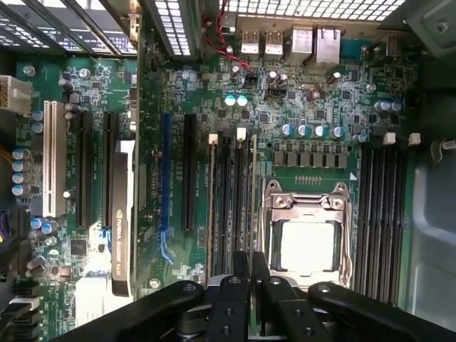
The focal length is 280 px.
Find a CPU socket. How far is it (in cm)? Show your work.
Pixel: (304, 229)
Endpoints: (258, 234), (350, 234)
Size in pixels = 350 - 258 = 92 px
Real size ≈ 7.5 cm
Distance from the camera = focal length × real size / size in pixels = 280 × 7.5 / 92 = 22.8 cm
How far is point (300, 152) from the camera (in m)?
0.23
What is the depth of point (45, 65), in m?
0.21
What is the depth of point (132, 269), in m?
0.15
